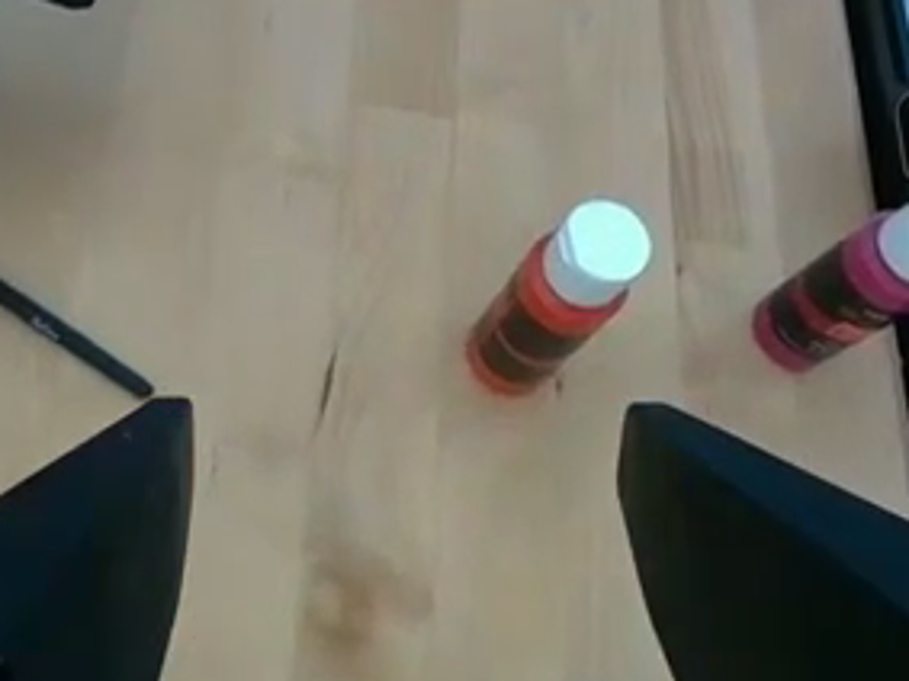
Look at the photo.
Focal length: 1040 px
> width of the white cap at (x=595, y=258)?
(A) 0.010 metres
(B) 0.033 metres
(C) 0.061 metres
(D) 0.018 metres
(B) 0.033 metres
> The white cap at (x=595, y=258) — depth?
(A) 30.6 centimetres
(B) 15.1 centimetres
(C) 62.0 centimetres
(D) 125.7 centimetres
(A) 30.6 centimetres
